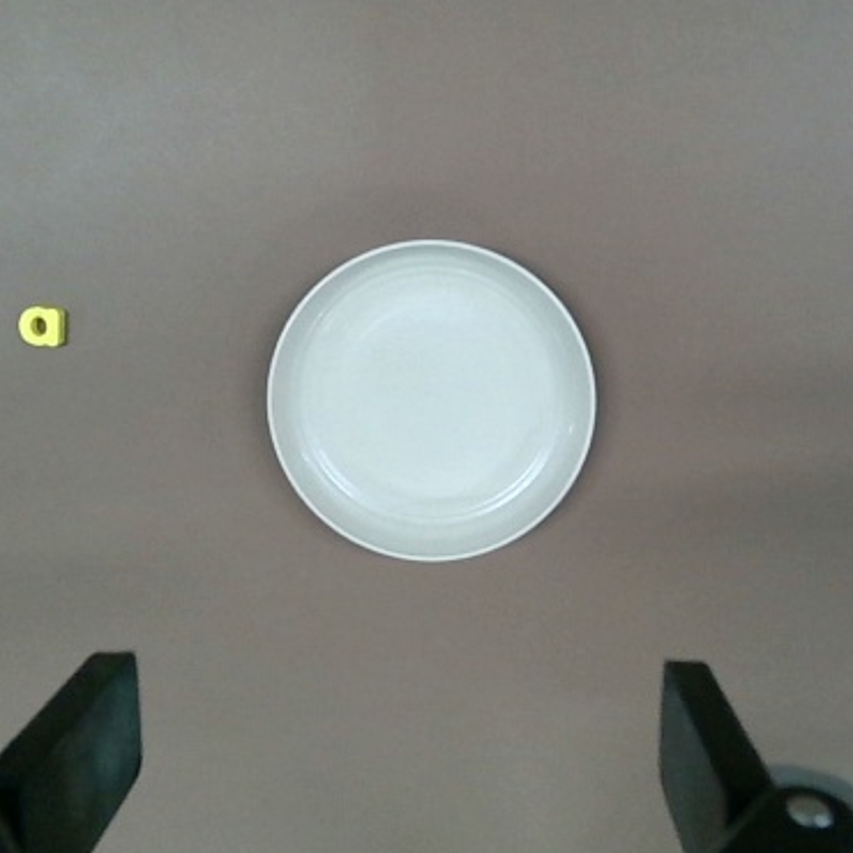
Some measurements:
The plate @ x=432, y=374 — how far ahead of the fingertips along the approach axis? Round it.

40 centimeters more.

